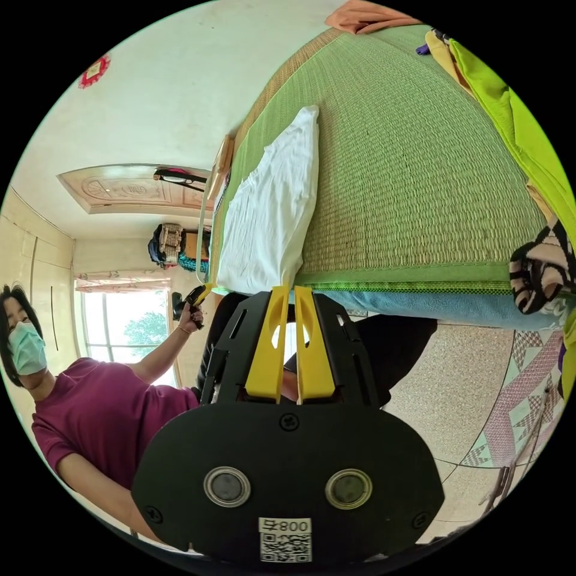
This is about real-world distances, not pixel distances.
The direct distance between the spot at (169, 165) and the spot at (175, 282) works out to 83 in.
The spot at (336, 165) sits 7 in from the camera.
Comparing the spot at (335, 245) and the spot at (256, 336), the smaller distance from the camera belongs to the spot at (256, 336).
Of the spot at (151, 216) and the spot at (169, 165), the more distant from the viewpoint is the spot at (151, 216).
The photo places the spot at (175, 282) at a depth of 100 in.
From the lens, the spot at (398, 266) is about 5 in away.
